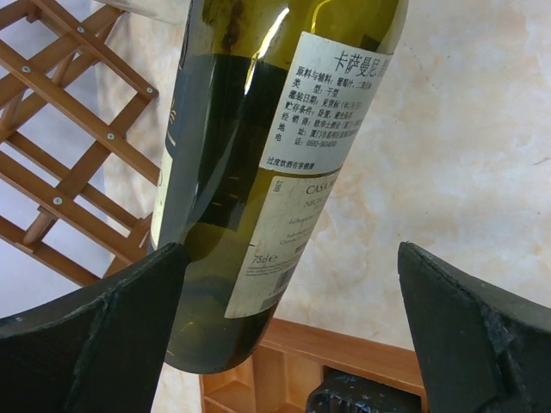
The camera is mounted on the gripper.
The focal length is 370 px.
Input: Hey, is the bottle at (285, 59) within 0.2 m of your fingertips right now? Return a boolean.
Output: True
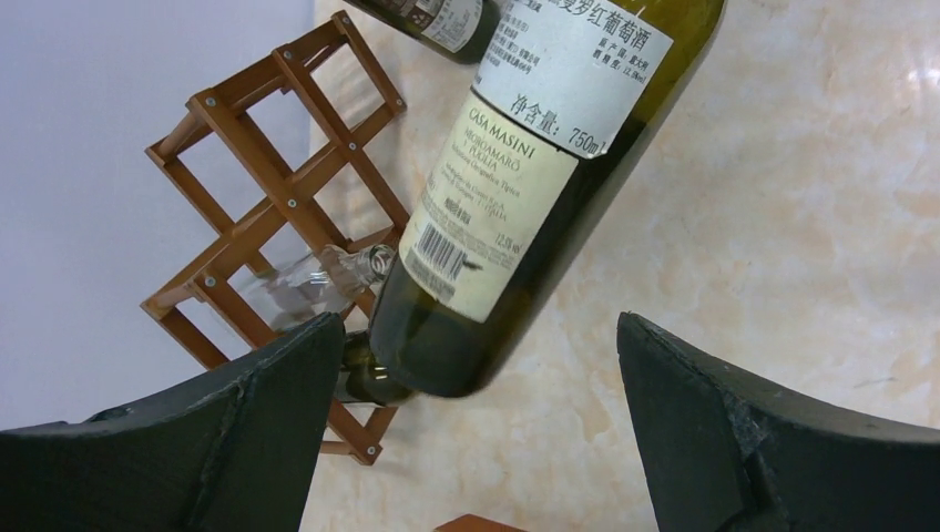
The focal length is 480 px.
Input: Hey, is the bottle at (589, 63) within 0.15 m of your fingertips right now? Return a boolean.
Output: True
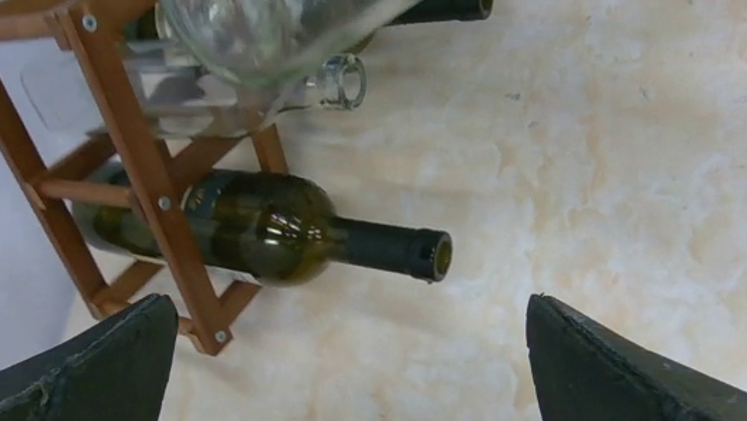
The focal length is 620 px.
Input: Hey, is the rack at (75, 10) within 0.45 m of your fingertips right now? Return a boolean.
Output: True
